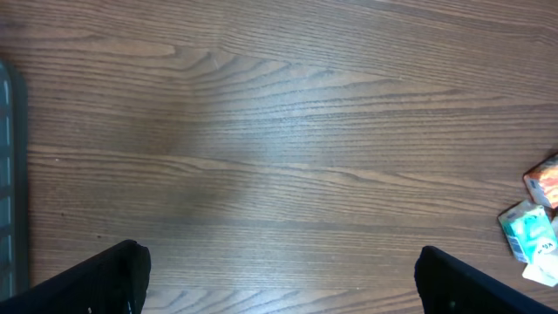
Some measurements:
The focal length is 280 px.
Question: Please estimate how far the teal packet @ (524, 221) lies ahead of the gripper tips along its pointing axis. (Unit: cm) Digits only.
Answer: 24.0

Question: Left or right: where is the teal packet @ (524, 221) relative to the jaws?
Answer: right

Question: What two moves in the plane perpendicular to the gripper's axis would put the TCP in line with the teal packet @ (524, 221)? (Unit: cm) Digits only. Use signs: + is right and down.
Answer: 33.7, 17.6

